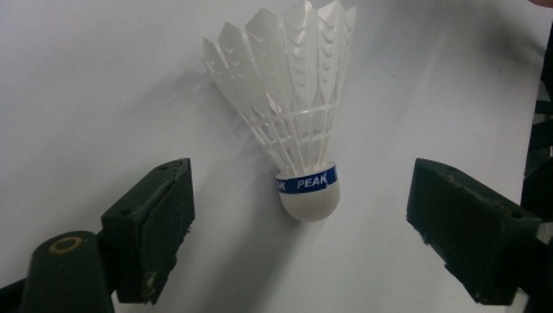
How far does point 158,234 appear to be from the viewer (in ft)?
0.23

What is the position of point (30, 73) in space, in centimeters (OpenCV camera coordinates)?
(-9.9, -3.3, 11.3)

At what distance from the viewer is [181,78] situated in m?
0.13

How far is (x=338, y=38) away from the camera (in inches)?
3.87

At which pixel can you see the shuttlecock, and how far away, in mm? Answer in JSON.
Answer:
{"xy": [296, 131], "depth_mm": 107}

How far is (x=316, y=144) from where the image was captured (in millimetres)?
110

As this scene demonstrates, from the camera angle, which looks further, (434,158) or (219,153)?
(434,158)

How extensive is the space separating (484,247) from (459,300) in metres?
0.12

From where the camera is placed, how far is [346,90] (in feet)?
0.53

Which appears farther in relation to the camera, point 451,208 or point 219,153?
point 219,153

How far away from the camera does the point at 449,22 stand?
21.0 cm

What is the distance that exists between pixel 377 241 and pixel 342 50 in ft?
0.32

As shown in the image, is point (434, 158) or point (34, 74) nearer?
point (34, 74)

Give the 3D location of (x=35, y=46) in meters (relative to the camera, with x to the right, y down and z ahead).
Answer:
(-0.099, -0.046, 0.116)

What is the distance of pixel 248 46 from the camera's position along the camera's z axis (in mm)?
95

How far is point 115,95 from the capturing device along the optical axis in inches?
4.76

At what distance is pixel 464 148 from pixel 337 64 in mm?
133

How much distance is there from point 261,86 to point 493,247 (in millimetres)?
80
